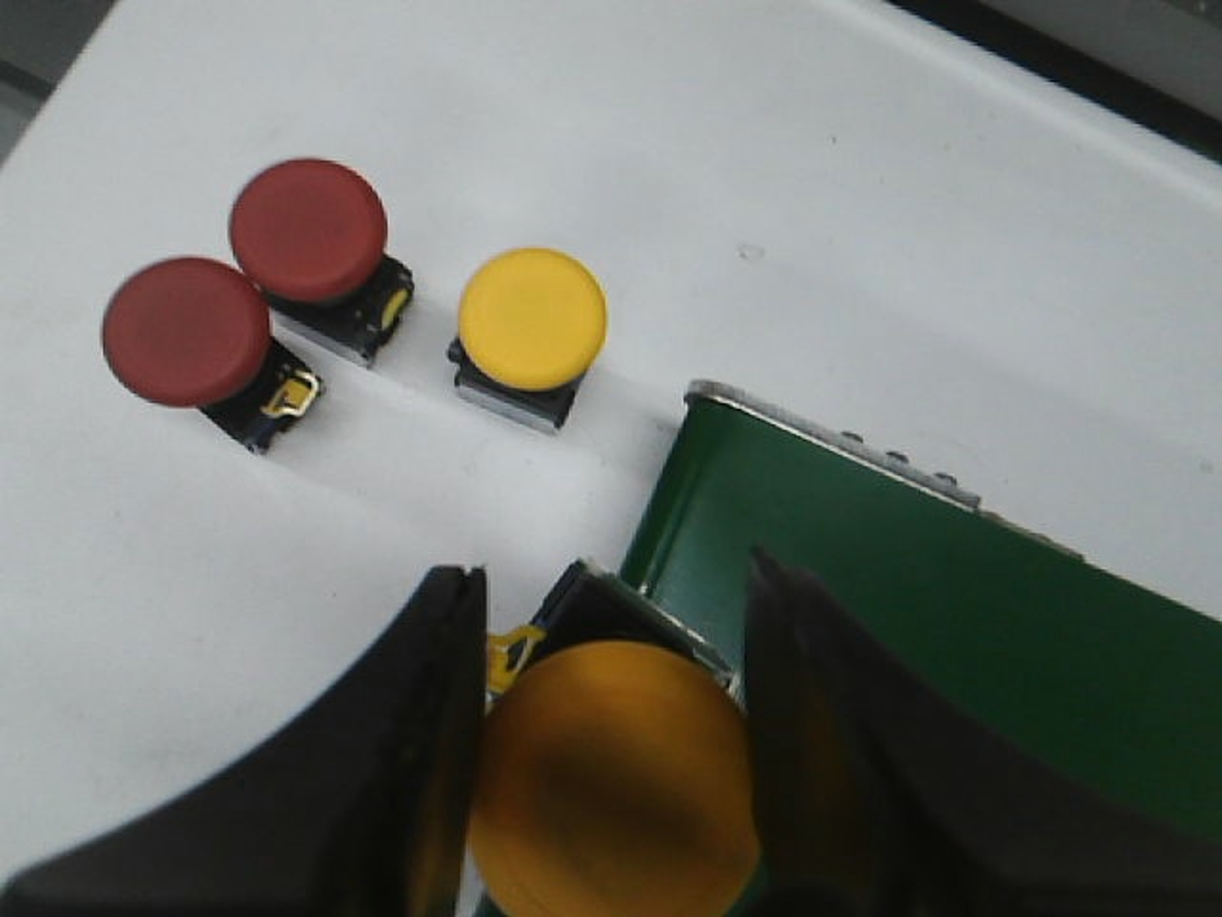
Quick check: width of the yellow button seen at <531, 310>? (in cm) approx. 3.8 cm
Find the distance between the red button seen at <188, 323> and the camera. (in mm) approx. 231 mm
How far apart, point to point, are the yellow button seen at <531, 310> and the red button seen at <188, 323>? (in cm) approx. 8.4 cm
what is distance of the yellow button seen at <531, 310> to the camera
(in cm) approx. 24.3 cm
